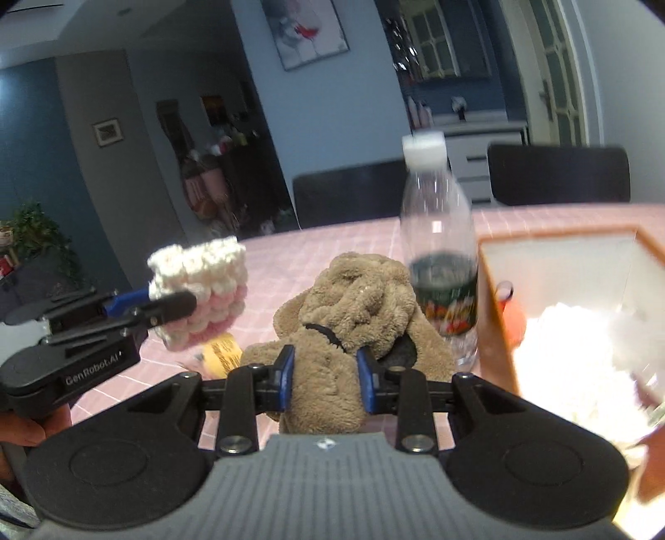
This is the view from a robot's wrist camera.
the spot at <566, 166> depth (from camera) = 56 centimeters
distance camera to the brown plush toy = 15 centimeters
